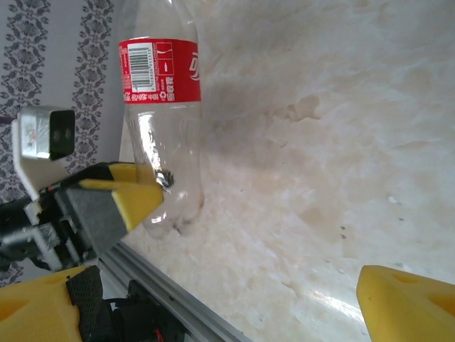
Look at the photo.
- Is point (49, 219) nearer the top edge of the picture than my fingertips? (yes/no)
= yes
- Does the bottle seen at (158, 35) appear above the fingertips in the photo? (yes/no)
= yes
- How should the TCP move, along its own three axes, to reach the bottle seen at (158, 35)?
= left: 49 mm, up: 75 mm, forward: 152 mm
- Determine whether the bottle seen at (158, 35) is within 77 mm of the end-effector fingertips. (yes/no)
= no
